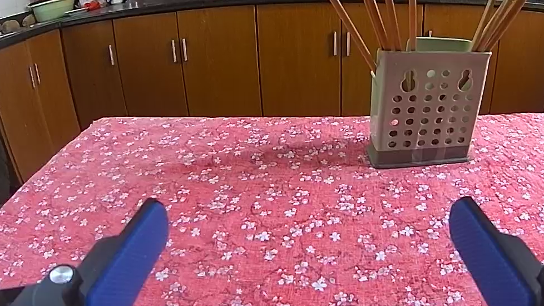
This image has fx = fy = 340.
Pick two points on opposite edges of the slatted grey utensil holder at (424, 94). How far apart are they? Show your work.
Real size ≈ 15.8 cm
Edges: (424, 165), (433, 39)
Size in the image = √((433 − 424)² + (165 − 39)²) = 126 px
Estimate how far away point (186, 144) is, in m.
0.462
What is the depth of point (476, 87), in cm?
37.0
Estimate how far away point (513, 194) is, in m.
0.334
